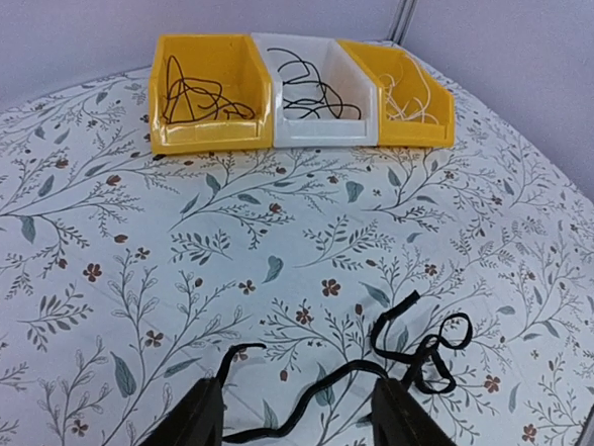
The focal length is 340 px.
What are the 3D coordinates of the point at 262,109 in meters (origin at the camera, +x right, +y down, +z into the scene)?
(-0.034, -0.112, 0.327)

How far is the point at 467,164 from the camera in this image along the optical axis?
0.440 meters

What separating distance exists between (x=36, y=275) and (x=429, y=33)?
850 millimetres

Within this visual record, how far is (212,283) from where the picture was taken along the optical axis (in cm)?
26.4

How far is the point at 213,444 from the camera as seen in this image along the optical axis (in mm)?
88

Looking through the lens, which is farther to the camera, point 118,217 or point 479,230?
point 479,230

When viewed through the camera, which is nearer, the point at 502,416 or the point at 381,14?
the point at 502,416

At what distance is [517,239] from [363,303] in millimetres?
239

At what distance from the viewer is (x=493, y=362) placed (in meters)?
0.256

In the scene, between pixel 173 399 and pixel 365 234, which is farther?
pixel 365 234

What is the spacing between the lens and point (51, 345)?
20.1 cm

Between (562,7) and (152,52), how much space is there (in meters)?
0.742

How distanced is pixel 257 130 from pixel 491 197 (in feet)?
1.015

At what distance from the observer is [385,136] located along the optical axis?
375 millimetres

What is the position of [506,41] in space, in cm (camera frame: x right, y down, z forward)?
(42.5, -36.5, 54.3)

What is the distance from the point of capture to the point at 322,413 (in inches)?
8.44

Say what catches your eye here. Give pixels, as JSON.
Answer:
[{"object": "tangled cables", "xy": [422, 352]}]

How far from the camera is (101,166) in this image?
319mm
